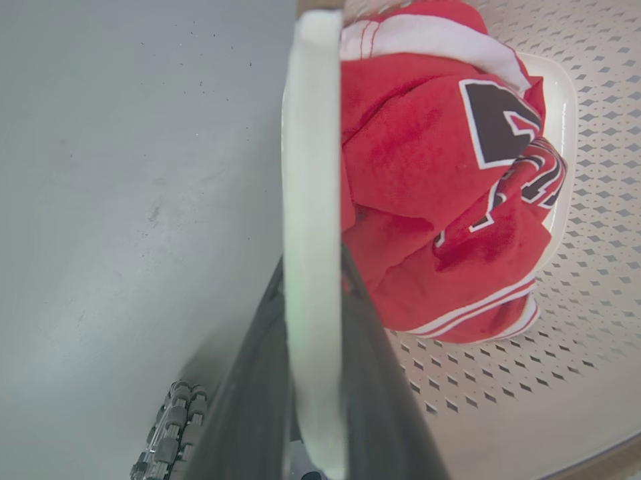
Find the depth of the surface at column 72, row 438. Reply in plain English.

Its depth is about 0.433 m.

Find the depth of the surface at column 230, row 347. Reply in plain English.

Its depth is about 0.450 m.

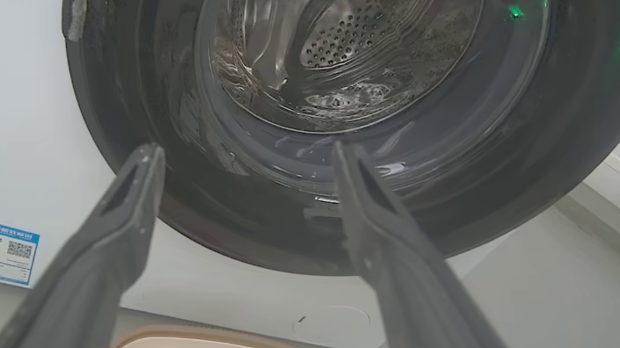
Find the depth of the surface at column 537, row 179. Reply in plain English.

Its depth is about 0.459 m.

Find the depth of the surface at column 91, row 131. Reply in plain English.

Its depth is about 0.361 m.

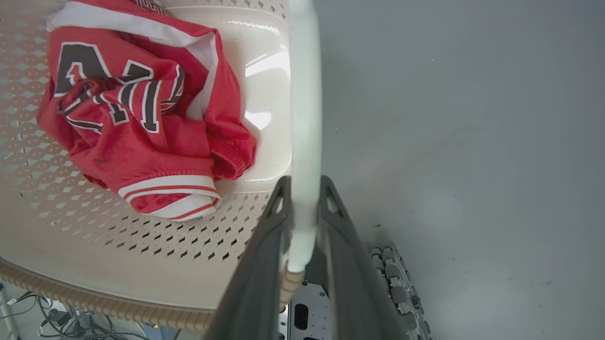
Find the depth of the surface at column 254, row 56. Reply in plain English.

Its depth is about 0.244 m.

Find the depth of the surface at column 508, row 293. Reply in plain English.

Its depth is about 0.454 m.

